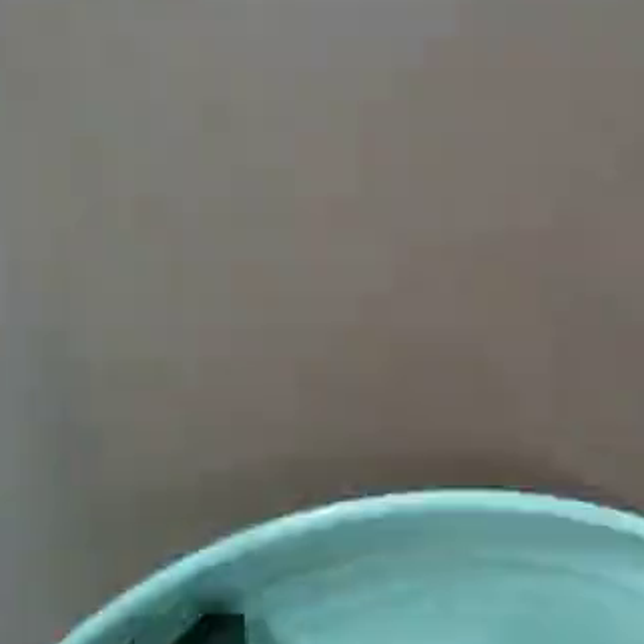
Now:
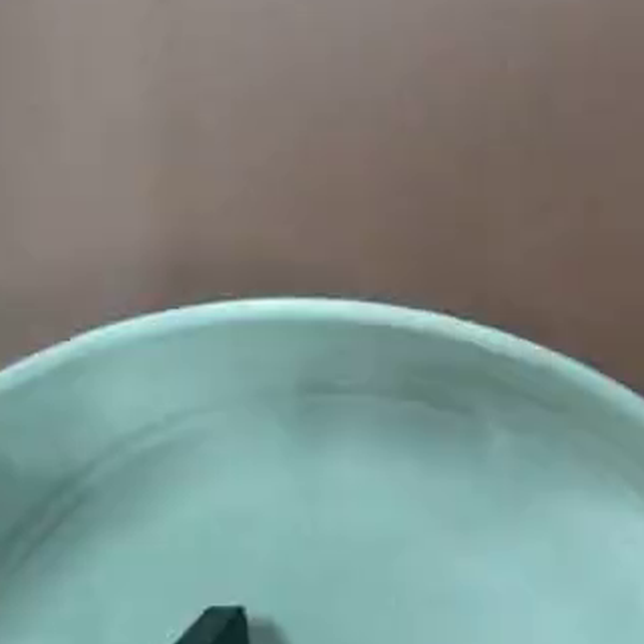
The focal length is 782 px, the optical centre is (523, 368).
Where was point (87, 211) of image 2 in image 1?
[360, 26]
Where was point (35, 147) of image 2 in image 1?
out of view
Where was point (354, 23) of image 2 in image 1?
out of view
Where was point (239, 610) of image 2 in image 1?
on the gripper
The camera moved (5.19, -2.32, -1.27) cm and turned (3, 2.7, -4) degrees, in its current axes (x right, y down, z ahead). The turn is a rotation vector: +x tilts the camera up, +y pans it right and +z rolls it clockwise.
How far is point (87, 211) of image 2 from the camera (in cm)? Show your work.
Match in image 1: (360, 26)
Lens distortion: small
With the camera's turn undone = (360, 26) rotated by (-3, -2.7, 4) degrees = (348, 59)
Disparity in x = 348 - 87 = 261 px
Pixels from centre = 348 - 523 = -175 px
Depth = (focal length * move right - pixels from centre * move ahead) / disparity = (782 * 5.19 - (-175) * (-1.27)) / 261 = (4058.58 - 222.25) / 261 = 3836.33 / 261 = 14.7 cm
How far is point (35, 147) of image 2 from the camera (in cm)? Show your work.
Match in image 1: out of view, so can't triangulate
Estimated depth ≈ 14.2 cm
